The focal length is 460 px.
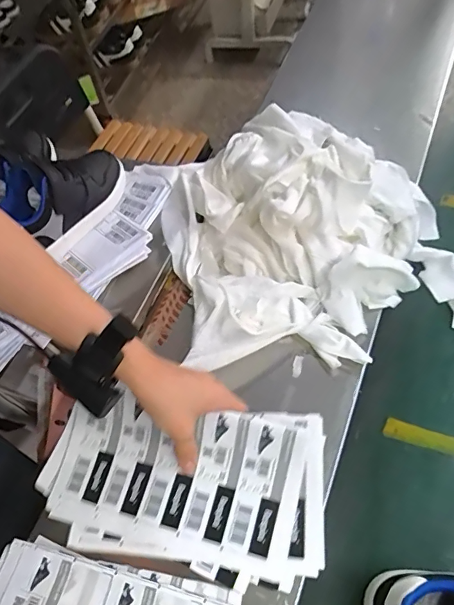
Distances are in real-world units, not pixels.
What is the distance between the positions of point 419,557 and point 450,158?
1.962 feet

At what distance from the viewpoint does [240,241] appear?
580 mm

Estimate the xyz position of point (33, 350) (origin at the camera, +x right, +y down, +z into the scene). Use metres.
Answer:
(-0.473, 0.122, 1.076)

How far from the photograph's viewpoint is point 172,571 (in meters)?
0.38

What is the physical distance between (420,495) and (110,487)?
313mm

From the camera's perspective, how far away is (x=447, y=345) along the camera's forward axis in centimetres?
53.7

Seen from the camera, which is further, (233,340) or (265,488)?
(233,340)

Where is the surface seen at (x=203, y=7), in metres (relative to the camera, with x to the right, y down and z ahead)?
(-0.118, -1.254, 2.236)

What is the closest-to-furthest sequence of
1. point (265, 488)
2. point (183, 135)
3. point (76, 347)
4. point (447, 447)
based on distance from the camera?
1. point (76, 347)
2. point (265, 488)
3. point (447, 447)
4. point (183, 135)

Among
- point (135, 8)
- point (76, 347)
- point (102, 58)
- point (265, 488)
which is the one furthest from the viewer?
point (135, 8)

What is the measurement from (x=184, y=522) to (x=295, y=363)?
21.1 centimetres

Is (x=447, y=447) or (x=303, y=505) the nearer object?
(x=303, y=505)

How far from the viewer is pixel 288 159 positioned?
22.57 inches

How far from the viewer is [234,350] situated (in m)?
0.50

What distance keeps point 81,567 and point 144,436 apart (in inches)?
5.36

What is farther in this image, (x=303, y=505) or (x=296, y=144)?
(x=296, y=144)

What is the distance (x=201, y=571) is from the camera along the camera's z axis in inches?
15.05

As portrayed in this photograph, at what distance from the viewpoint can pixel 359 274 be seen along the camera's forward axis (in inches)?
20.47

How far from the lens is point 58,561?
0.39 metres

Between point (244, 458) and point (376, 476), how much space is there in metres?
0.15

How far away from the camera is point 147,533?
0.40 meters

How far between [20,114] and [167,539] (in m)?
0.98

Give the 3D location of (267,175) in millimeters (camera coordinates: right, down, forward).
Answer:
(45, -143, 573)
